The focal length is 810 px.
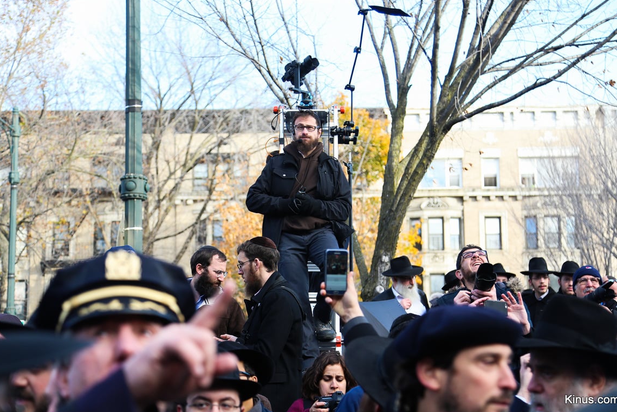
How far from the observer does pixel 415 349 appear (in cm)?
250

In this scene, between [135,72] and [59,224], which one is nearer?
[135,72]

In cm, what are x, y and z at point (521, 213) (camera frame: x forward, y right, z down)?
(4714, 1241, 46)

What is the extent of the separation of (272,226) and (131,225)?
1965mm

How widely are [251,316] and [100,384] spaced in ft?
15.3

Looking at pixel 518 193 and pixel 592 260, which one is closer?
pixel 592 260

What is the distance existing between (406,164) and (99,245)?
3091 cm

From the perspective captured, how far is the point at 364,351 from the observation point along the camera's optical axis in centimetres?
305

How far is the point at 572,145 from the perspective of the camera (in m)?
36.0

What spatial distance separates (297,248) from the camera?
766 centimetres

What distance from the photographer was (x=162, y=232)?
128 feet

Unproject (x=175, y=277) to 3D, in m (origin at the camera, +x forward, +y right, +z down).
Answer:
(2.16, -0.36, 0.19)

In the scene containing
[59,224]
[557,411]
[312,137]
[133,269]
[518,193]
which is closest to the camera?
[133,269]

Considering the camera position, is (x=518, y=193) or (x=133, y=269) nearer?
(x=133, y=269)

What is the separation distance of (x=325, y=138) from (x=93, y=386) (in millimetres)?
9574

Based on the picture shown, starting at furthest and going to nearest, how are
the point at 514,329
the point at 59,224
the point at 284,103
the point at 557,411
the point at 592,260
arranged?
the point at 592,260 > the point at 59,224 > the point at 284,103 > the point at 557,411 > the point at 514,329

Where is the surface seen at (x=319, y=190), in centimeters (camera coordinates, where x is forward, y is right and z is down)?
(759, 11, -14)

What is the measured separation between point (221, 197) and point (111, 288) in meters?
33.4

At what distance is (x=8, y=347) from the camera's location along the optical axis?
1.50m

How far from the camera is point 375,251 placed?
44.2 ft

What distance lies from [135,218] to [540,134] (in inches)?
1563

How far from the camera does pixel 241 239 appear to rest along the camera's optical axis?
35.6 metres

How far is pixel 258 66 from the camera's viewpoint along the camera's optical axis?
13.9 m
